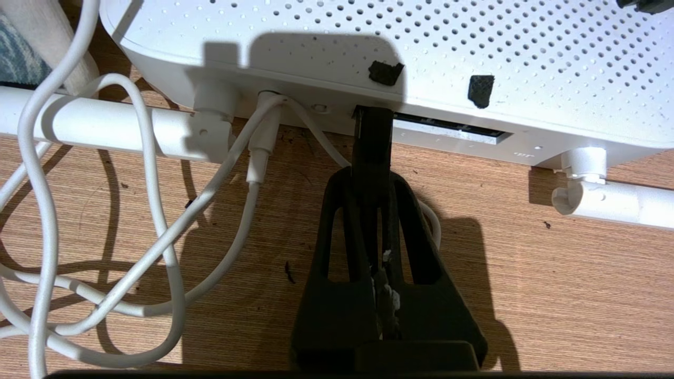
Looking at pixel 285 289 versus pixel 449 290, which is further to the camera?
pixel 285 289

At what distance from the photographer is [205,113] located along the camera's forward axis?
11.1 centimetres

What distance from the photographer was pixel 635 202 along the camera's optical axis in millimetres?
117

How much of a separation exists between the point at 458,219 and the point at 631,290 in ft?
0.26

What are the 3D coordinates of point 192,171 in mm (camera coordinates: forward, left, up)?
(130, 56, 9)

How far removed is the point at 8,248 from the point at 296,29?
0.402 feet

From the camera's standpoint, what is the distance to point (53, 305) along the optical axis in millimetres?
112

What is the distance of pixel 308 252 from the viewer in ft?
0.42

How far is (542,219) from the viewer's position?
144 millimetres

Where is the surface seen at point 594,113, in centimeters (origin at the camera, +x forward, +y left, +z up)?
(11.4, -8.6, 2.8)

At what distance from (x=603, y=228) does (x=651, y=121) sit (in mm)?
51

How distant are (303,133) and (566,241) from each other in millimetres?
119

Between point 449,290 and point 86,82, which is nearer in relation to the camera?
point 449,290

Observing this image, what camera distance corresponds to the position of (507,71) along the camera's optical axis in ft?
0.37

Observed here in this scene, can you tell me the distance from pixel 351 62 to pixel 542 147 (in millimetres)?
80

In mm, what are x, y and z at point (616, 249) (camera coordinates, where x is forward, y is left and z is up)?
(145, -119, -23)

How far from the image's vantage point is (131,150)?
0.11 meters

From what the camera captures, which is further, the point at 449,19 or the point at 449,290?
the point at 449,19

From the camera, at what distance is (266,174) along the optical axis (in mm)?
133

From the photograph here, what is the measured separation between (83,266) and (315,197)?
8.4 cm

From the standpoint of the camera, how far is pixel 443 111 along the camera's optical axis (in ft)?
0.36
